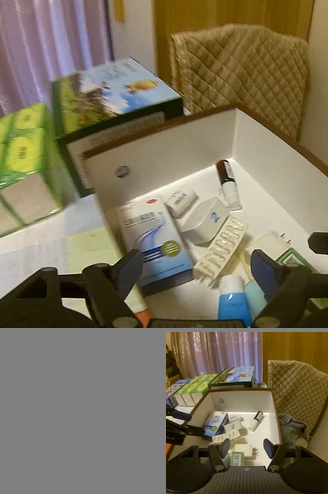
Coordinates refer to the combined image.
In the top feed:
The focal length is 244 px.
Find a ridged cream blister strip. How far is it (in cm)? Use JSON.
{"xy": [222, 248], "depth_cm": 27.4}
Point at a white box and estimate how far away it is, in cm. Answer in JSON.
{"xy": [272, 169], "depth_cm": 35.3}
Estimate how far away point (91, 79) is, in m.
0.415
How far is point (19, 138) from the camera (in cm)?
34.0
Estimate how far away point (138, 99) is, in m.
0.342
